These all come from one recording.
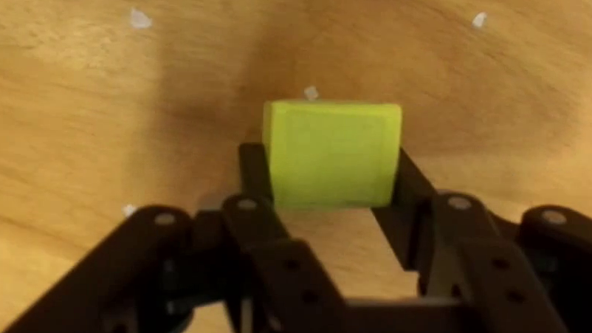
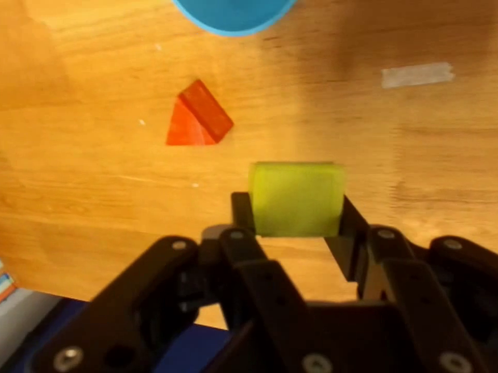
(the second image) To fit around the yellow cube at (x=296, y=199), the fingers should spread 4 centimeters.
